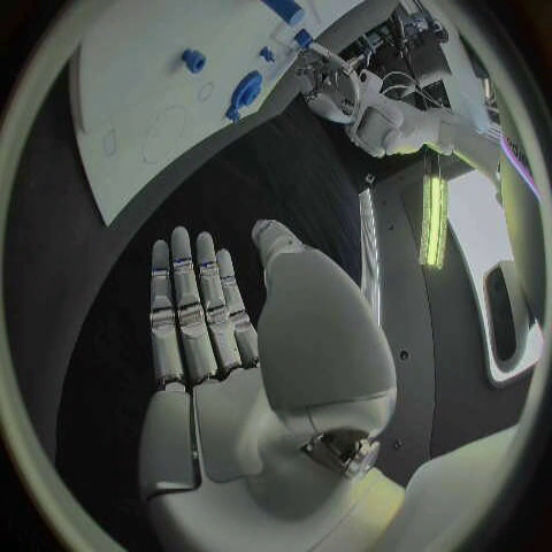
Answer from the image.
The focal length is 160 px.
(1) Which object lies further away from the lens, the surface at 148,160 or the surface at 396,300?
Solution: Looks like the surface at 396,300.
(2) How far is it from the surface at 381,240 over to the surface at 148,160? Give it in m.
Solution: Best guess: 2.60m.
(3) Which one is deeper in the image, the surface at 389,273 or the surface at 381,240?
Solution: That's the surface at 381,240.
